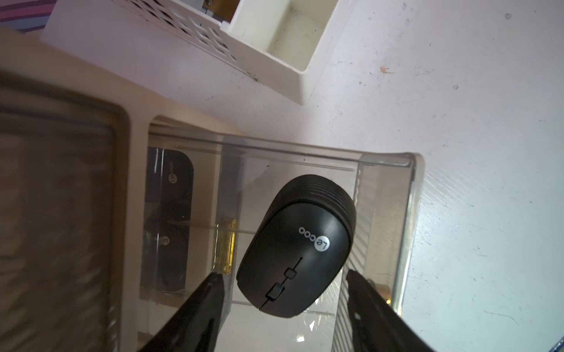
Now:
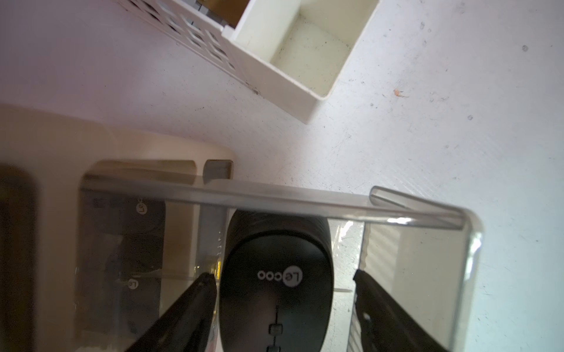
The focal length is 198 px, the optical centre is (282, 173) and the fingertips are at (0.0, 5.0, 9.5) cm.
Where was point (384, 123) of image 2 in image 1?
[372, 99]
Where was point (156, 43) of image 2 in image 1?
[172, 46]
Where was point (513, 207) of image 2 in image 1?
[504, 169]
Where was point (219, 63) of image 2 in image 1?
[223, 57]
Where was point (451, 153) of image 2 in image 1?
[439, 122]
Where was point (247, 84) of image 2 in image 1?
[248, 73]
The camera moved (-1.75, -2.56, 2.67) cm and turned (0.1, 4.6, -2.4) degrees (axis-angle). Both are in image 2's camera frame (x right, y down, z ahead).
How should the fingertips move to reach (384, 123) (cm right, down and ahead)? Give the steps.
Match in image 1: (372, 99)
Lens distortion: small
Corrected for the turn = (372, 99) rotated by (-0.1, -4.6, 2.4) degrees = (356, 105)
Parallax in x = 356 - 384 = -28 px
Pixels from centre = 356 - 282 = 74 px
Depth = (focal length * move right - pixels from centre * move ahead) / parallax = (198 * (-1.75) - 74 * 2.67) / (-28) = (-346.5 - 197.58) / (-28) = -544.08 / (-28) = 19.4 cm
Right of the camera: about 10.0 cm
Down from the camera: about -4.5 cm
From the fingertips = (right, down, depth) - fingertips = (10.0, -4.5, 19.4) - (0.0, 5.0, 9.5) = (10.0, -9.5, 9.9) cm
Would closing now pinch that exact spot? no
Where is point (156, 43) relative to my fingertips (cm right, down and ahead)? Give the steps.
Match in image 1: (172, 46)
Lens distortion: small
Corrected for the turn = (172, 46) rotated by (-0.1, -4.6, 2.4) degrees = (156, 35)
Parallax in y = 35 - 43 = -8 px, too small to triangulate
Depth by eye: about 20.0 cm
Right of the camera: about -12.8 cm
Down from the camera: about -12.3 cm
From the fingertips = (right, down, depth) - fingertips = (-12.8, -12.3, 20.0) - (0.0, 5.0, 9.5) = (-12.8, -17.3, 10.5) cm
Would closing now pinch that exact spot? no
